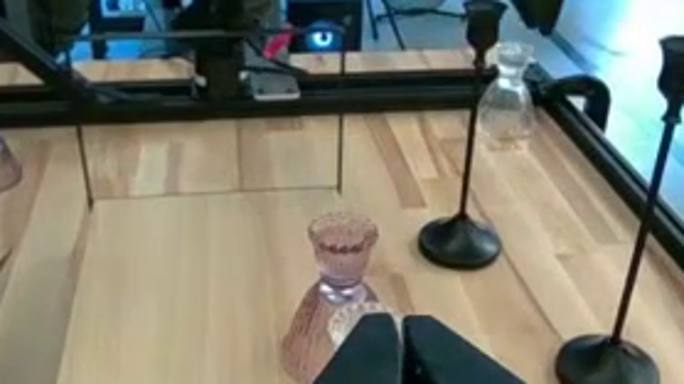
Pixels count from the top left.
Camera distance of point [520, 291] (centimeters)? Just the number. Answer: 62.3
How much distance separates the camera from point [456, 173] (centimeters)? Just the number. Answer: 78.4
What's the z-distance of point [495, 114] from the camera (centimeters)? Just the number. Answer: 87.7
